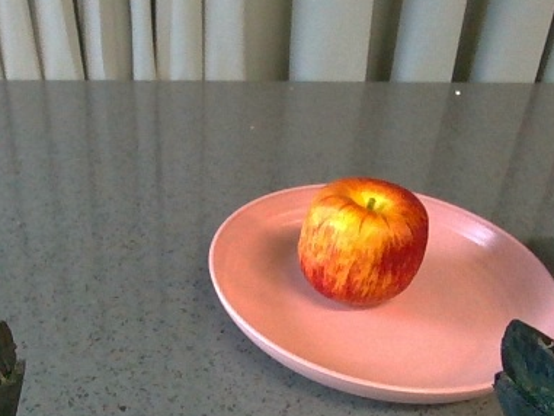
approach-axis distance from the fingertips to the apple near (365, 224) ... 0.18 m
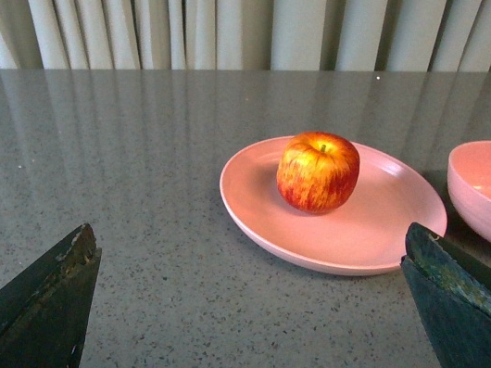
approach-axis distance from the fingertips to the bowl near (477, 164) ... 0.22 m
